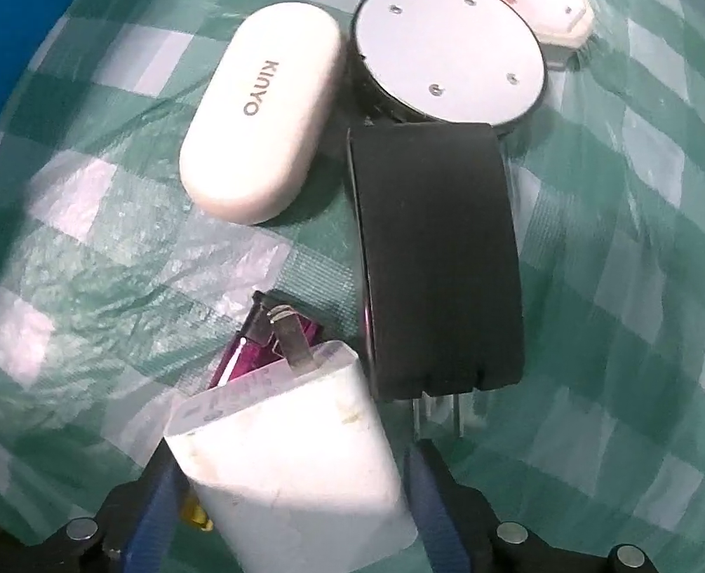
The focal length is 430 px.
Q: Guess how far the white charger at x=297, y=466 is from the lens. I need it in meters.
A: 0.09 m
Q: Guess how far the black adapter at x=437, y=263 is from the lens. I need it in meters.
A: 0.09 m
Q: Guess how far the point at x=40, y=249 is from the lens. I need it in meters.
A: 0.13 m
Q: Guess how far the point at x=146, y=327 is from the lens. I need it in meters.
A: 0.13 m
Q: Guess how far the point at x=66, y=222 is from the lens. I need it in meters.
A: 0.13 m
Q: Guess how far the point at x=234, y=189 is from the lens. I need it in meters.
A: 0.11 m
